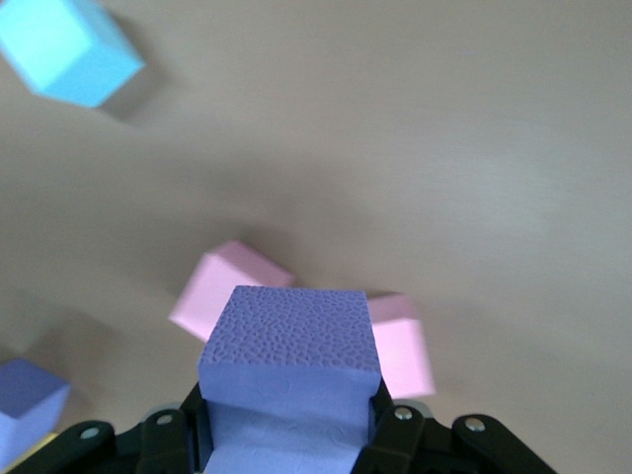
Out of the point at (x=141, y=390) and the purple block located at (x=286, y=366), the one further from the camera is the point at (x=141, y=390).
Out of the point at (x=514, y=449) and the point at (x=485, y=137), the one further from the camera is the point at (x=485, y=137).
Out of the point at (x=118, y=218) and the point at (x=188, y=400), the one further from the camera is the point at (x=118, y=218).
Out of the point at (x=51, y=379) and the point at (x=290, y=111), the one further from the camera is the point at (x=51, y=379).
